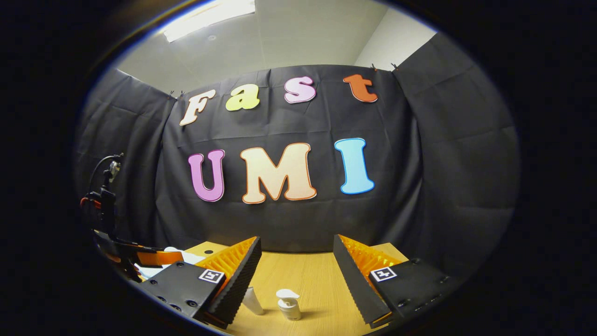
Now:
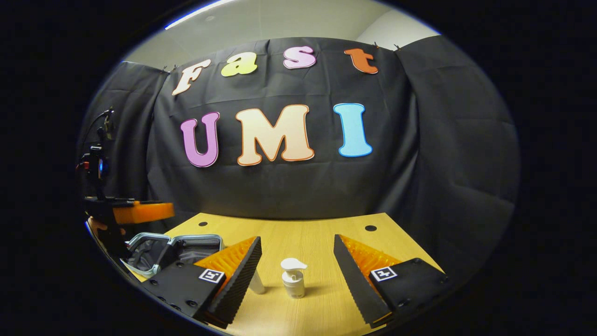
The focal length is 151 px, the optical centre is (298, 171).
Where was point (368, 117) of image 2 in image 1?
[369, 151]
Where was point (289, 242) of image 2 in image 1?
[291, 276]
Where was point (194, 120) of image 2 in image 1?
[200, 155]
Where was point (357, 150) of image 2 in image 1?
[359, 186]
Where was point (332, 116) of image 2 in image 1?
[333, 153]
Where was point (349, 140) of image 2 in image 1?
[351, 177]
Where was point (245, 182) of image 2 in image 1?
[250, 218]
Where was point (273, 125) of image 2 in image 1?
[276, 164]
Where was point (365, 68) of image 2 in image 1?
[365, 96]
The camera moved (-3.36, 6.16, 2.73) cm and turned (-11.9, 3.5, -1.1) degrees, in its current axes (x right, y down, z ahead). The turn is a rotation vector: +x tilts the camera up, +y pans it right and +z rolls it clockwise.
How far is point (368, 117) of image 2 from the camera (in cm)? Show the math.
Match in image 1: (369, 151)
Lens distortion: too large to triangulate
Depth by eye ≈ 74.6 cm
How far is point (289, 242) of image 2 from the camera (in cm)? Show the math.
Match in image 1: (291, 276)
Lens distortion: too large to triangulate
Depth by eye ≈ 59.3 cm
